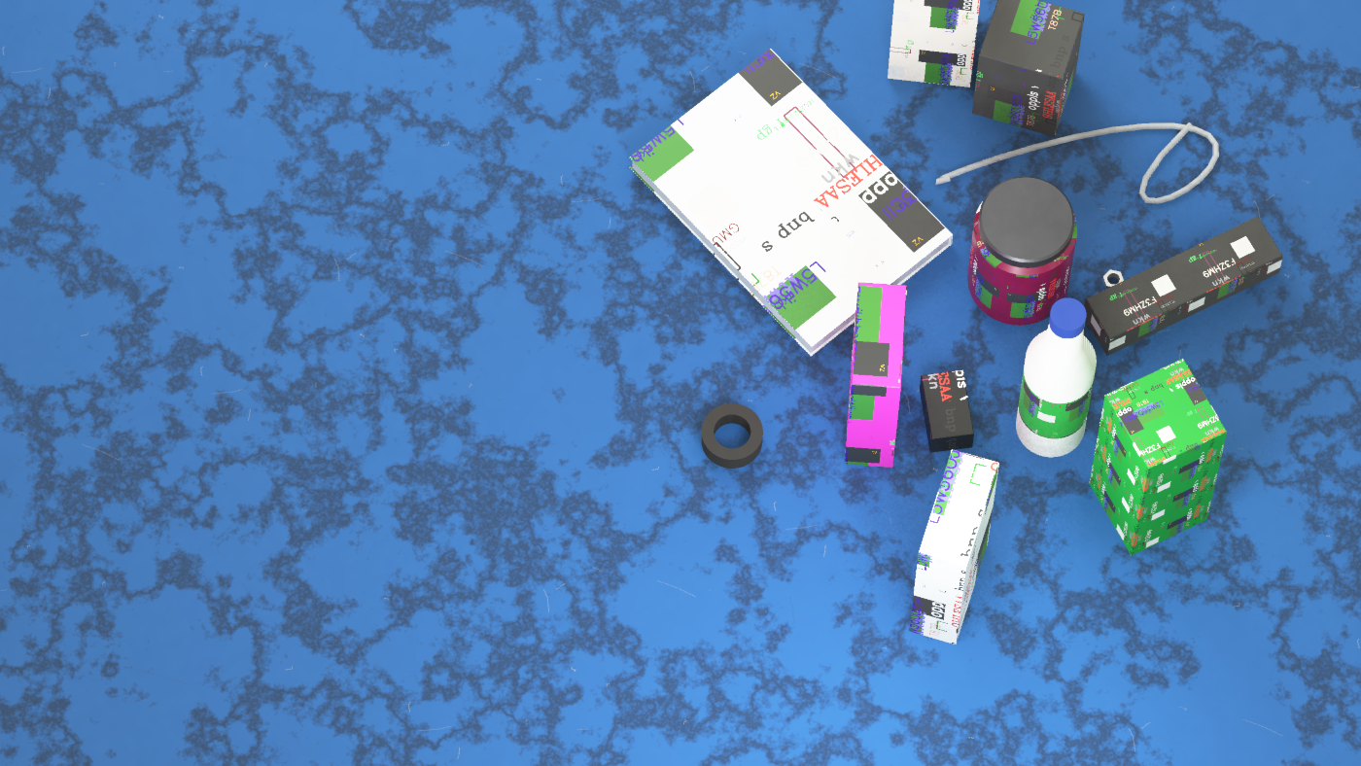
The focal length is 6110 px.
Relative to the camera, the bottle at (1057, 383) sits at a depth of 5.14 m.
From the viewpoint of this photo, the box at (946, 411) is 5.26 m away.
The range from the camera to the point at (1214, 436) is 5.07 m.
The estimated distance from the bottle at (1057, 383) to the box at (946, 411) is 0.15 m.
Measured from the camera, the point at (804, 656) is 5.20 m away.
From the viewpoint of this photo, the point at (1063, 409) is 5.18 m away.
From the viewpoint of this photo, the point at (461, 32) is 5.44 m away.
